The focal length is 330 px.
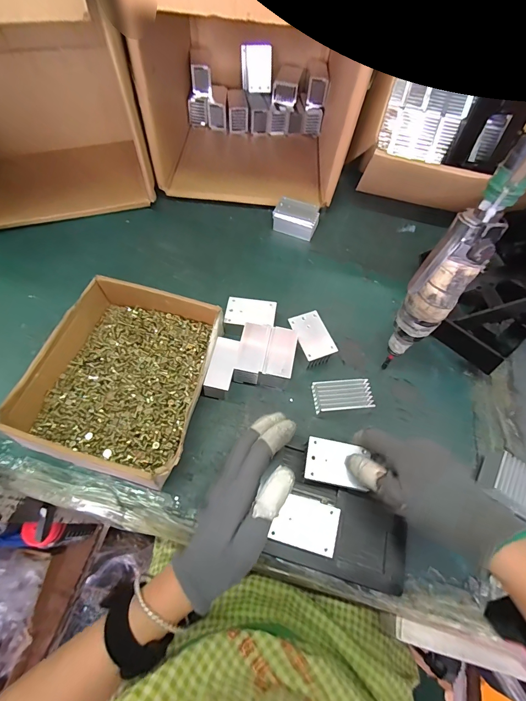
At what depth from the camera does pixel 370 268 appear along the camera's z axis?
0.522m

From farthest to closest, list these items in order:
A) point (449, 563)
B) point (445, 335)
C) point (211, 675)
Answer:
point (445, 335) → point (449, 563) → point (211, 675)

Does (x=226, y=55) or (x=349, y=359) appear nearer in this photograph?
(x=349, y=359)

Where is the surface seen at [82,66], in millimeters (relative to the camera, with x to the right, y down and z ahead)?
(-277, -436, 505)

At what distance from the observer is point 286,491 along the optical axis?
0.276 metres

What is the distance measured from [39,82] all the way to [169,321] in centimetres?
44.5

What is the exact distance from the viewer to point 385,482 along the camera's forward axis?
29.2cm

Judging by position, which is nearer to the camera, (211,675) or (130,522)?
(211,675)

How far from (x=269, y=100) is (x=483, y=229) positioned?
0.548m

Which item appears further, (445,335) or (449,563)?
(445,335)

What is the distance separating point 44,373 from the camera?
1.259 feet

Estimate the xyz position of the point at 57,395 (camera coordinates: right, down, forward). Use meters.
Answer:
(-0.242, 0.054, 0.388)

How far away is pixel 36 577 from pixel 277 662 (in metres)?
0.559

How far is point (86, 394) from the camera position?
39.6 centimetres

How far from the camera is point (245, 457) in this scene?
0.302 metres

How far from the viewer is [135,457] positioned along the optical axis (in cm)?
34.8

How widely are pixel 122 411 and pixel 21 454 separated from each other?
0.375 feet

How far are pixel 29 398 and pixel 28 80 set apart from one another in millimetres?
499

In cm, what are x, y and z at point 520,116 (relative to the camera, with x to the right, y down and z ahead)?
(38.6, -35.1, 49.3)

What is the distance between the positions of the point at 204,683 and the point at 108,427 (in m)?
0.247

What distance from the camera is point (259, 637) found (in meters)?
0.312

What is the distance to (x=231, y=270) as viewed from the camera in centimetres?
50.7

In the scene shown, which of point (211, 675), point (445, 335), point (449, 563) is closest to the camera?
point (211, 675)
